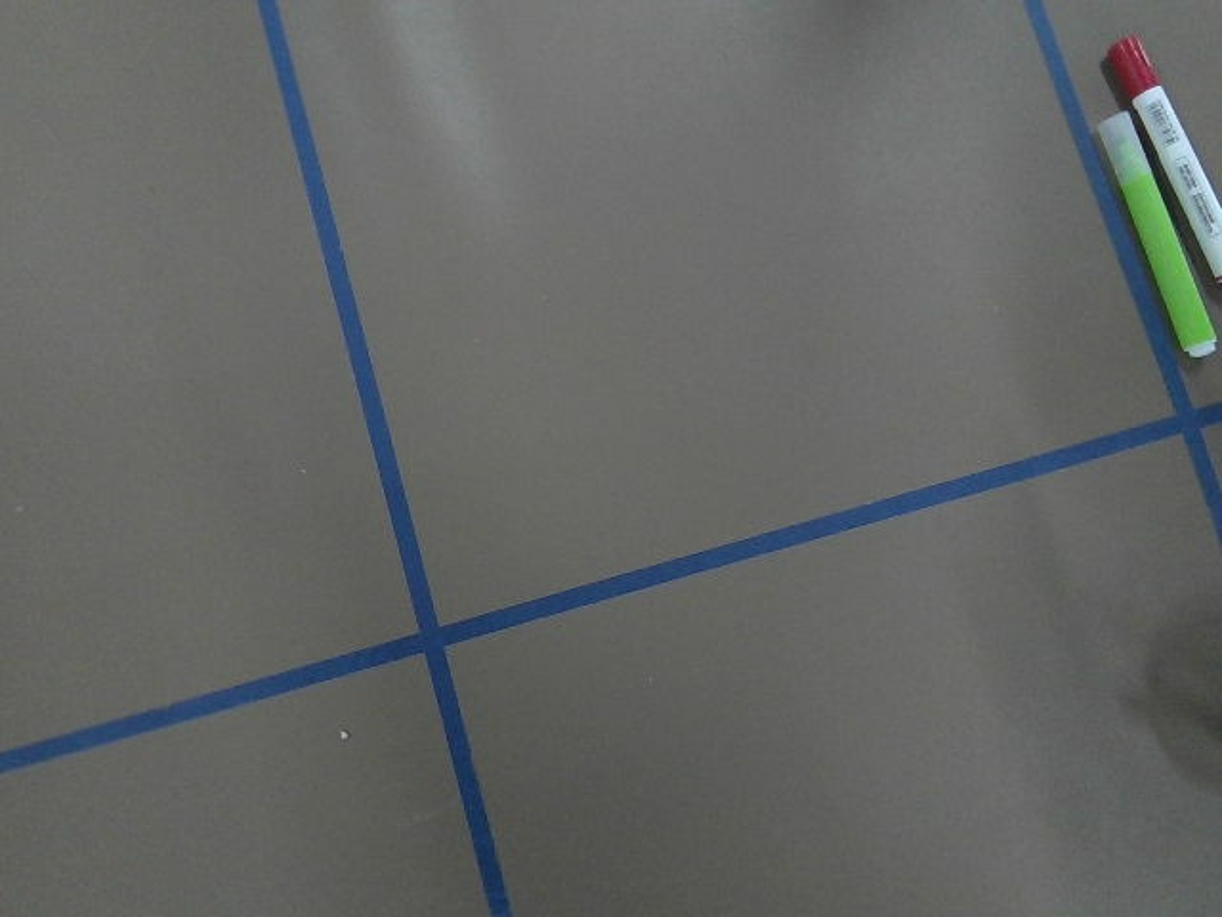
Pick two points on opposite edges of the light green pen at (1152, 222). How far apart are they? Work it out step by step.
Physical span ≈ 13.4 cm
Opposite edges: (1112, 118), (1204, 356)
Apparent span = √((1204 - 1112)² + (356 - 118)²) = 255 px
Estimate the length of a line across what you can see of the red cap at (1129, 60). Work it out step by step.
Physical span ≈ 3.1 cm
Opposite edges: (1119, 40), (1145, 91)
Apparent span = √((1145 - 1119)² + (91 - 40)²) = 57 px
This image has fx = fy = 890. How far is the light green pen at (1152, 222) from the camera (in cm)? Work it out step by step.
Distance = focal length × physical span / apparent span = 890 × 13.4 / 255 = 46.8 cm
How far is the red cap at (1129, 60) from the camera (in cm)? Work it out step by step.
Distance = focal length × physical span / apparent span = 890 × 3.1 / 57 = 48.4 cm
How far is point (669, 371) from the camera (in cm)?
45.7
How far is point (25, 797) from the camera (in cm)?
43.2
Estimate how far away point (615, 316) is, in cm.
46.0
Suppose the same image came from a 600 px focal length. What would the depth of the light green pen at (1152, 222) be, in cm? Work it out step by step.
Distance = focal length × physical span / apparent span = 600 × 13.4 / 255 = 31.5 cm
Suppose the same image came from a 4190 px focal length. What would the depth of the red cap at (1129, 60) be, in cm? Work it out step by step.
Distance = focal length × physical span / apparent span = 4190 × 3.1 / 57 = 227.9 cm
